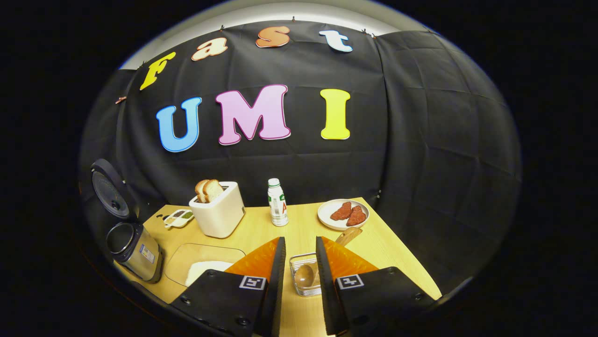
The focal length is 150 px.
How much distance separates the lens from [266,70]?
1.937 ft

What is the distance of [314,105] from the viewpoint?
68.1cm

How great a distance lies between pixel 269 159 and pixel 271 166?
0.141 ft

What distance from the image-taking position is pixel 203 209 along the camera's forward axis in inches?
15.39

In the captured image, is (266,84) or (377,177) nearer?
(266,84)

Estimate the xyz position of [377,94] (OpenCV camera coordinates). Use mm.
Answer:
(473, -535, 713)

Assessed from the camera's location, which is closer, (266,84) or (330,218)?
(330,218)

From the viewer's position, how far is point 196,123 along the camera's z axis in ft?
1.944

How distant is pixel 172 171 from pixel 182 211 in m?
0.264

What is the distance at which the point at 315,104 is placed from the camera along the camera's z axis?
0.681 meters

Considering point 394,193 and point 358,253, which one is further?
point 394,193

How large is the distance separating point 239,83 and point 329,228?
0.844m

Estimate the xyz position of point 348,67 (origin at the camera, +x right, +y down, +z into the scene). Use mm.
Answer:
(288, -698, 644)

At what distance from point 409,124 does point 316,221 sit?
0.777m

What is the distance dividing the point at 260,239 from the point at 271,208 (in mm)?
132

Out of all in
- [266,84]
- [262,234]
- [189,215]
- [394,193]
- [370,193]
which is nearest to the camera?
[262,234]

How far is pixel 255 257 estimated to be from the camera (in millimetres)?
93

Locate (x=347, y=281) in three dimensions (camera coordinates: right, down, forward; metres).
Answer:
(0.026, 0.067, 0.057)

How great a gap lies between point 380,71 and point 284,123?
797 mm

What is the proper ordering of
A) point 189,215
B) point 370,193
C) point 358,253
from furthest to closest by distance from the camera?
point 370,193 > point 189,215 > point 358,253

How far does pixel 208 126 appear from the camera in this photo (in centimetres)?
61.8

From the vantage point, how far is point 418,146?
0.625 m

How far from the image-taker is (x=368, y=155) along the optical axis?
803 mm
